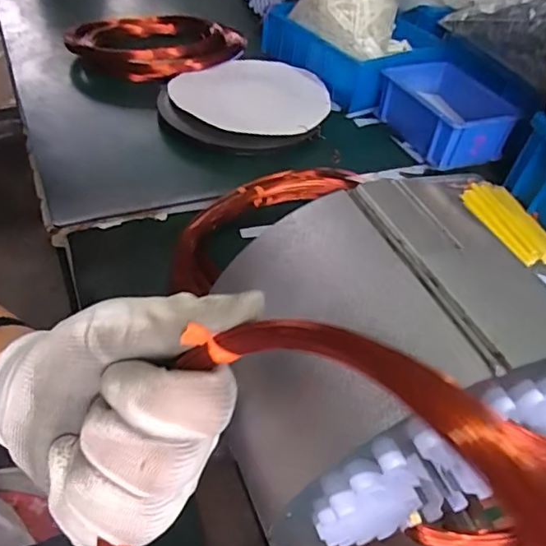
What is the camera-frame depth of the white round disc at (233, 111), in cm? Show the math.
Opposite edges: (157, 101), (331, 110)
Actual size across the line of sight ≈ 20.8 cm
Size in the image = √((331 − 157)² + (110 − 101)²) = 174 px
Focal length ≈ 520 px
Depth = focal length × actual size ÷ size in the image = 520 × 20.8 ÷ 174 = 62.2 cm
